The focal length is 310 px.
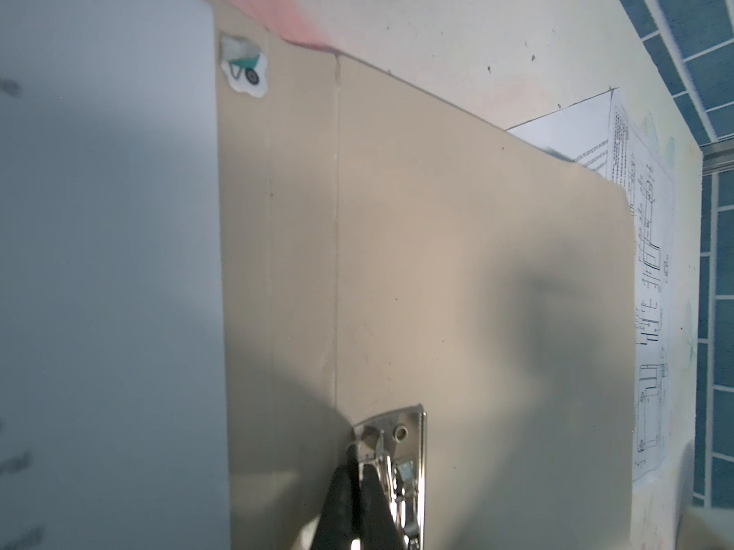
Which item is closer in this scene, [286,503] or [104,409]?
[104,409]

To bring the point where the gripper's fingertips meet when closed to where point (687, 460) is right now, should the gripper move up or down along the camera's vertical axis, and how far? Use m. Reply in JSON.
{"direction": "down", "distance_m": 0.174}

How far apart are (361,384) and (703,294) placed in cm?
66.3

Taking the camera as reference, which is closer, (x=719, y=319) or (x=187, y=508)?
(x=187, y=508)

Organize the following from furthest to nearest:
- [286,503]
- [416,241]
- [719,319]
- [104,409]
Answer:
[719,319] > [416,241] > [286,503] > [104,409]

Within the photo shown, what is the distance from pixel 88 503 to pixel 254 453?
0.03 metres

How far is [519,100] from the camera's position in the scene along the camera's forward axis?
0.17 metres

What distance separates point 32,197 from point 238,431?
6.1cm

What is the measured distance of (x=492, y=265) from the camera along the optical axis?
0.14 m

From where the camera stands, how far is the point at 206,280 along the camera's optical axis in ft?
0.23

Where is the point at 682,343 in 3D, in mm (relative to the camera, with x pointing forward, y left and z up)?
(389, -385, -80)

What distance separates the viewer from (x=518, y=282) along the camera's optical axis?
15.1 cm

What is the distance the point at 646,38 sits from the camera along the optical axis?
0.33 m

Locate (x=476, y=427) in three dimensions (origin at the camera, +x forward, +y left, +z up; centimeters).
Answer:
(12.9, -4.6, -6.1)

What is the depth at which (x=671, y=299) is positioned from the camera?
0.36m

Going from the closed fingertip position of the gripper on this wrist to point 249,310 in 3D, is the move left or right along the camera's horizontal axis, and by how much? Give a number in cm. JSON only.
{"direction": "left", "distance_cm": 2.5}

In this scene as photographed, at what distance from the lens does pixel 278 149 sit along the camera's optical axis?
0.272 feet

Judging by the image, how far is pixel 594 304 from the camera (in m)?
0.21

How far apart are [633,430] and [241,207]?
1.175 feet

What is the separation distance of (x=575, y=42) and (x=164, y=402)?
0.931 ft

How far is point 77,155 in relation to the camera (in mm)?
59

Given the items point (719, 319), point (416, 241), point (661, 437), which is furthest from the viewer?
point (719, 319)

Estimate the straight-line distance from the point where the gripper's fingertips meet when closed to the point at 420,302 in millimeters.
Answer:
57

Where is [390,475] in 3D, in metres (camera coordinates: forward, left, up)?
(0.099, -0.008, -0.063)

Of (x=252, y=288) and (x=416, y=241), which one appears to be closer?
(x=252, y=288)

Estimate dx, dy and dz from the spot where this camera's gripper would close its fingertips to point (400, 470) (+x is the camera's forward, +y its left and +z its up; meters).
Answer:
(0.012, -0.016, -0.005)

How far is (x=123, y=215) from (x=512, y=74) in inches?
7.12
